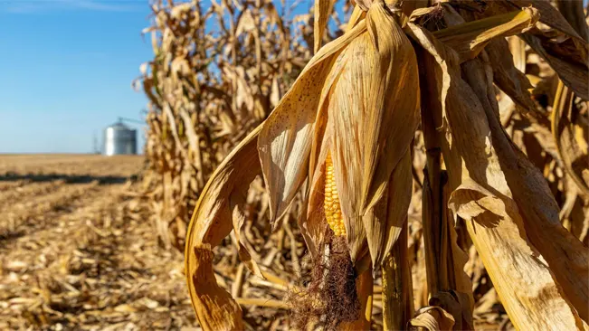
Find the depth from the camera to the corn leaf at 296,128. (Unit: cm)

Somewhere near 76.7 cm.

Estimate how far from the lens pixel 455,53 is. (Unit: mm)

Roughly 732 mm.

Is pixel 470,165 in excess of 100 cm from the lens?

no

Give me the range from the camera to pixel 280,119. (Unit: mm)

About 769 mm.

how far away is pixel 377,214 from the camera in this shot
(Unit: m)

It's roughly 0.711 m from the lens.

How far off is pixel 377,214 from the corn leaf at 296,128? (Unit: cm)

My estimate is 11.1 cm.

